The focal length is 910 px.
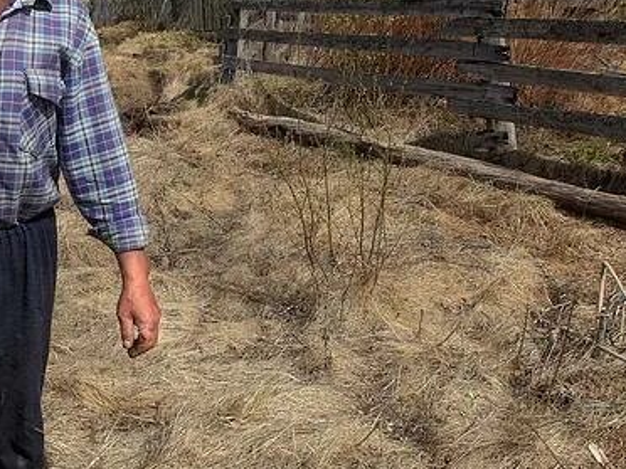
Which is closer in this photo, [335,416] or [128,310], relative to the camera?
[128,310]

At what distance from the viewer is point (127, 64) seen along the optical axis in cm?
1472

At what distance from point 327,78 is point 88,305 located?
15.8 ft

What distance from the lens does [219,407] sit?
130 inches

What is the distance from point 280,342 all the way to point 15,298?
197 centimetres

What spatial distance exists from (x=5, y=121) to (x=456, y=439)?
6.26 feet

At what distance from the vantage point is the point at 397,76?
8.02 m

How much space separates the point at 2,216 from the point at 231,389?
1.56m

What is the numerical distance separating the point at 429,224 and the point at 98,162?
344 centimetres

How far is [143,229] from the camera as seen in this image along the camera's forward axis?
8.01ft

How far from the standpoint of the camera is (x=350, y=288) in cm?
437

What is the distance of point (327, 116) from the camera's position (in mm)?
8204

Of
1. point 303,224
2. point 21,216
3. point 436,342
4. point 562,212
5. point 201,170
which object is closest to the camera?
point 21,216

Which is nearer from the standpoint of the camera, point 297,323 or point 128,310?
point 128,310

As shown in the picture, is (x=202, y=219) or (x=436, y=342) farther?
(x=202, y=219)

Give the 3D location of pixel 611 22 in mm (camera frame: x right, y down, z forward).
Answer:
(1931, -1381, 6267)

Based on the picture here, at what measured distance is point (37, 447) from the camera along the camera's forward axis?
2.35m

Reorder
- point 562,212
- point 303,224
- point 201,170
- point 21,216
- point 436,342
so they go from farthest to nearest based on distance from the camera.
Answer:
point 201,170
point 562,212
point 303,224
point 436,342
point 21,216

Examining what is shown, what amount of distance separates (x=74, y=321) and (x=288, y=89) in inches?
218

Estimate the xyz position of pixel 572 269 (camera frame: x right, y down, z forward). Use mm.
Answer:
(1336, 189, 4903)

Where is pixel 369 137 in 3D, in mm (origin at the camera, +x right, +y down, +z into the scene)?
(410, -739, 7067)

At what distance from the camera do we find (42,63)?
213 centimetres

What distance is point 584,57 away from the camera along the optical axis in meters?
8.37
